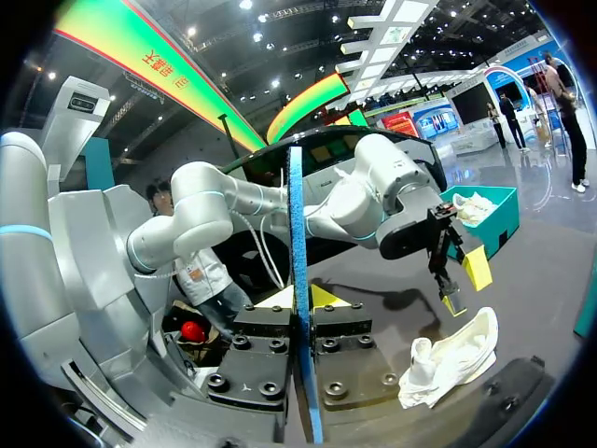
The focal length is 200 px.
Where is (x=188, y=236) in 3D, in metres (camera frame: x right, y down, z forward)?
(-0.226, 0.042, 0.353)

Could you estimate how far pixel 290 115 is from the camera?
17.981ft

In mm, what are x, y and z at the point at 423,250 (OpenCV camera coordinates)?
(477, 136, 651)

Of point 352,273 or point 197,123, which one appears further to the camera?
point 197,123

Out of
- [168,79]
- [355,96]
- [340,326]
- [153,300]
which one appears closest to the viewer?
[340,326]

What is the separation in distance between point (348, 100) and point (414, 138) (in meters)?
4.498

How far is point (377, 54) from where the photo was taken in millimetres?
4664

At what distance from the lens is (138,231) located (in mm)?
368

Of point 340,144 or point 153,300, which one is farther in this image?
point 340,144

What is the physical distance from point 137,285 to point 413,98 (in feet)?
28.864

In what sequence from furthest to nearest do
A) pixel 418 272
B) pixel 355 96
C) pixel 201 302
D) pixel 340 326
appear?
pixel 355 96, pixel 201 302, pixel 418 272, pixel 340 326

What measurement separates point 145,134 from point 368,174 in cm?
674.0

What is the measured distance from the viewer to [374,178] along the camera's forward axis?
32.6cm

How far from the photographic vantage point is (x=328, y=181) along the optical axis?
2.612 metres

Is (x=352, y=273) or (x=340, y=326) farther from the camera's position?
(x=352, y=273)

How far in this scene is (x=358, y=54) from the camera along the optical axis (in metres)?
4.736

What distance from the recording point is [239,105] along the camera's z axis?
542.3 centimetres

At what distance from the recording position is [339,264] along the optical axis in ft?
2.985

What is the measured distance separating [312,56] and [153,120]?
16.782 ft

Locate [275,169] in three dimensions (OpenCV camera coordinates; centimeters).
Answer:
(-35.1, -64.7, 270.9)

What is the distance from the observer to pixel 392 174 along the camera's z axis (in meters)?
0.286

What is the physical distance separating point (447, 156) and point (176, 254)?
21.380 ft

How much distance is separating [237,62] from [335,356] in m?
5.800
